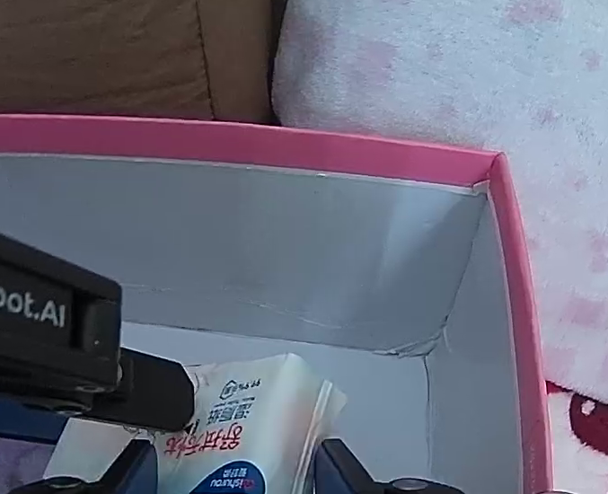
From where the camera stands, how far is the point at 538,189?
202 mm

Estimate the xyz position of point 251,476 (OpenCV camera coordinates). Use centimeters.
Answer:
(-0.9, 4.2, 11.8)

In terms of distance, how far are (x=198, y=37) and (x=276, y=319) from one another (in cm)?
10.7

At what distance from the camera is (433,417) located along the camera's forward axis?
235 millimetres

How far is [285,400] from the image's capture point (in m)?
0.125

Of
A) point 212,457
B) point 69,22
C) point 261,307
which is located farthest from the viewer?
point 261,307

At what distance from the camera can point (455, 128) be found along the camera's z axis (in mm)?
201

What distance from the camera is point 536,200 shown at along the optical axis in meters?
0.204

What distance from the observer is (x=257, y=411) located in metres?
0.125

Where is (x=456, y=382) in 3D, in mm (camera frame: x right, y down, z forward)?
(50, 43, 209)

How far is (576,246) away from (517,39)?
2.81 inches

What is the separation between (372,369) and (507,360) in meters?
0.101

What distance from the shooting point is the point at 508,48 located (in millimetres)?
183

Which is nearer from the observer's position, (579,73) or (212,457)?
(212,457)

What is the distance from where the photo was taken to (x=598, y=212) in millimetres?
201

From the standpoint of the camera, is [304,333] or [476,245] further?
[304,333]

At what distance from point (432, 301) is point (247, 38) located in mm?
112

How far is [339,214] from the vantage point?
0.674ft

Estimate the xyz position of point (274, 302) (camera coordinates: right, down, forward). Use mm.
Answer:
(-11, 20, 243)

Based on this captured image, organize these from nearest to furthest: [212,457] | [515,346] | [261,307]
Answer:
[212,457] < [515,346] < [261,307]

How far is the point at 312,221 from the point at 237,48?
2.66 inches

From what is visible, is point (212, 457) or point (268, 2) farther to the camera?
point (268, 2)

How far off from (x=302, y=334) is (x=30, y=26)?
15.0cm
